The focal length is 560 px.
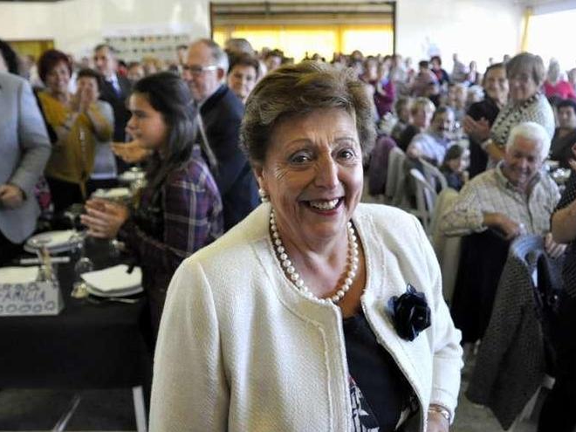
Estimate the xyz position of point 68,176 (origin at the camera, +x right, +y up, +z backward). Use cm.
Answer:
(-127, 23, -334)

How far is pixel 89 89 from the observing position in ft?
11.7

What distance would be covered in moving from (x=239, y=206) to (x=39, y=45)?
504 inches

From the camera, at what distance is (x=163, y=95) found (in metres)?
1.84

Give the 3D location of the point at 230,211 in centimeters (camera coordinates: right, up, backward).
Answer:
(-26, 2, -261)

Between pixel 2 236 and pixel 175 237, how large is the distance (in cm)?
131

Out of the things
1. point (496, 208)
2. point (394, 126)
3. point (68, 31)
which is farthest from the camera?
point (68, 31)

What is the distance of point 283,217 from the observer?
1.02 m

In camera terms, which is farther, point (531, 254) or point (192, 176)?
point (531, 254)

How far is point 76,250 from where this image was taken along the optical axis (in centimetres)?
244

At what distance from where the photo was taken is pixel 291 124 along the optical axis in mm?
963

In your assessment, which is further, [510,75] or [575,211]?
[510,75]

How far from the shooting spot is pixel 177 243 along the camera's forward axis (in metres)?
1.74

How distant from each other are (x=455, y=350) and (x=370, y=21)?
14.3 meters

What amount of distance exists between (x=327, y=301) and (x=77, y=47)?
14.1m

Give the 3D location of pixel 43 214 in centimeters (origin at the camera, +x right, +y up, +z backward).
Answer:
(-126, 1, -296)

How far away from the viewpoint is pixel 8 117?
2.60 metres

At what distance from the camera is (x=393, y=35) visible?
14525 millimetres

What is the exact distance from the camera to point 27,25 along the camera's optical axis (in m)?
13.3

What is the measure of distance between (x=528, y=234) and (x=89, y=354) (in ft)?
6.05

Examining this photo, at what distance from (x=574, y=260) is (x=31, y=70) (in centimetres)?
694

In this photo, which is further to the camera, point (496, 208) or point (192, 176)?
point (496, 208)

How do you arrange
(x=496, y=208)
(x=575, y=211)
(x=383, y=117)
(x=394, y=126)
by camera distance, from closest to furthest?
(x=575, y=211), (x=496, y=208), (x=394, y=126), (x=383, y=117)
